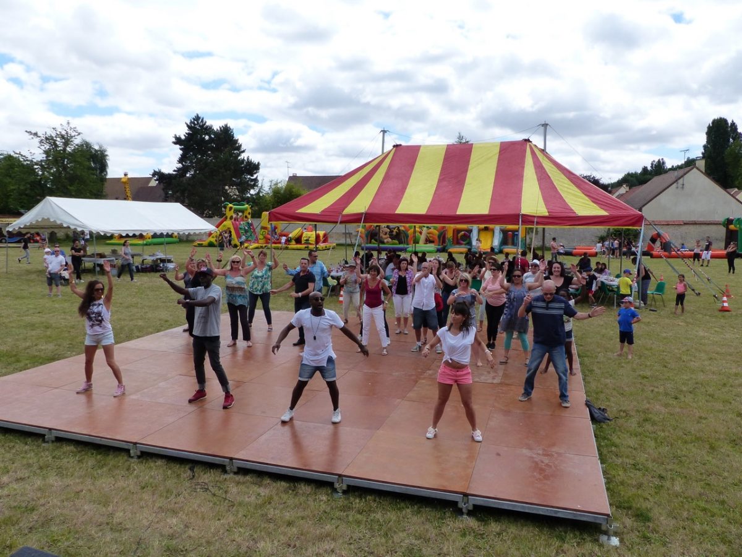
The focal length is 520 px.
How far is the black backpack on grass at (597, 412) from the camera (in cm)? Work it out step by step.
Opposite edges: (585, 404), (612, 419)
True size: about 36.7 cm
Size in the image = sqrt((612 - 585)^2 + (419 - 404)^2) = 31 px
Depth = focal length * true size / size in the image = 520 * 36.7 / 31 = 615.6 cm
